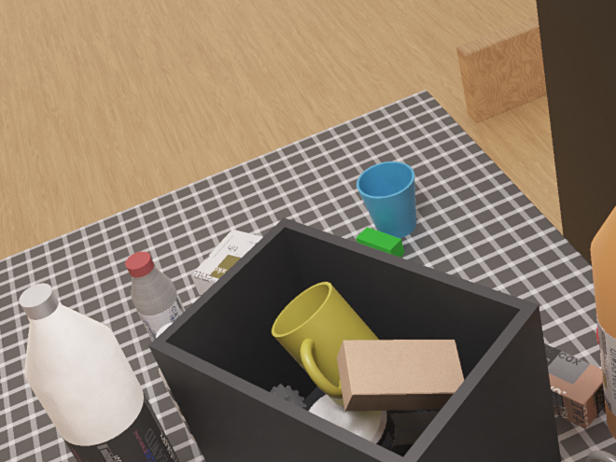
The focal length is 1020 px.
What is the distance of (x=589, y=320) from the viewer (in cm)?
114.0

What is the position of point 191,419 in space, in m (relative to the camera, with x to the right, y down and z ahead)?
(-0.115, 0.186, 1.010)

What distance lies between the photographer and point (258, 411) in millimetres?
885

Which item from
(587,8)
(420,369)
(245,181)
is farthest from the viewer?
(245,181)

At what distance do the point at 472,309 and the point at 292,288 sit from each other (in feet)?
0.756

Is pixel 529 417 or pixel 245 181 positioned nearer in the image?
pixel 529 417

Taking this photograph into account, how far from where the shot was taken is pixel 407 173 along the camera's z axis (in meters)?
1.317

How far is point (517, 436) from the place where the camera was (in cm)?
91.1

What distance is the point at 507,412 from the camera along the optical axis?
0.881 m

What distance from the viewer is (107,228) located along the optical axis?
151.0cm

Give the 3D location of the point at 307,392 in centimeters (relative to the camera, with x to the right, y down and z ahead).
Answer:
(0.0, 18.2, 115.1)

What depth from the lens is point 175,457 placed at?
1.061 metres

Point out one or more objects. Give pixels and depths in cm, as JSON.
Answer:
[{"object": "box", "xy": [398, 373], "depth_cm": 87.7}, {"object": "cup", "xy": [394, 207], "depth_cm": 128.7}]

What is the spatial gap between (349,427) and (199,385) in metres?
0.144

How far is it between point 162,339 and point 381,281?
0.709ft

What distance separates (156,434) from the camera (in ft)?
3.330

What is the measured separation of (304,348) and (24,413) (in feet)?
1.683

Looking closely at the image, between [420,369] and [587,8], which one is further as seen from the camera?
[587,8]
